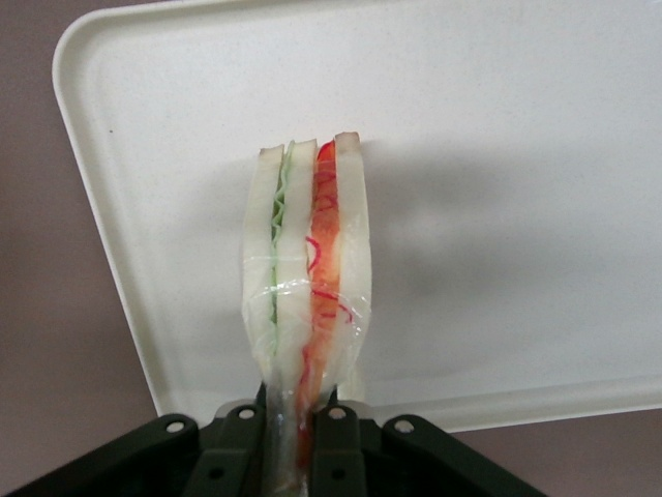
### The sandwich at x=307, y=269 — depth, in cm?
14.6 cm, roughly.

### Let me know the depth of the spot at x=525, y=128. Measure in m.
About 0.217 m from the camera.

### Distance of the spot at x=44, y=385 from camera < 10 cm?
nope

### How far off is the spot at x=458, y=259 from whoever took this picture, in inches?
9.5 in.

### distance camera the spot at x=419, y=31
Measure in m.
I'd say 0.200 m.

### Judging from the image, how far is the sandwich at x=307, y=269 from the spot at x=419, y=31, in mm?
Roughly 139 mm.

